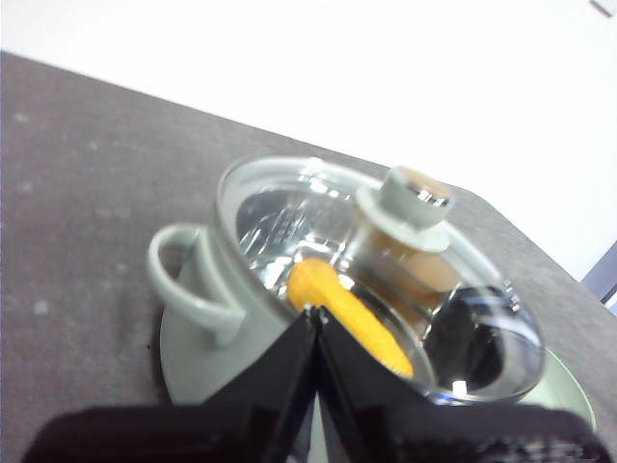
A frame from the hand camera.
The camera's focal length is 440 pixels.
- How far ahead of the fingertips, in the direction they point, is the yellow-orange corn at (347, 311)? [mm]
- 168 millimeters
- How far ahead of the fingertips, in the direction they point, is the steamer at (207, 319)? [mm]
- 70 millimeters
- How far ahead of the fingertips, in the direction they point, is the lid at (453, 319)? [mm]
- 200 millimeters
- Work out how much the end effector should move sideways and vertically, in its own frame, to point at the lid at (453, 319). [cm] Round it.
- 11 centimeters to the right, then 12 centimeters down
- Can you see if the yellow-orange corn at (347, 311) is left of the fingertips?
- No
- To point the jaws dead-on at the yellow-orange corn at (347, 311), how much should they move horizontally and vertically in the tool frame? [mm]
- 24 millimeters to the right, then 97 millimeters down
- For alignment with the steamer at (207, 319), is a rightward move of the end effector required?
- No
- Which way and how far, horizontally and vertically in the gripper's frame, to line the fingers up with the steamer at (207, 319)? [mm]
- 53 millimeters to the left, then 43 millimeters down
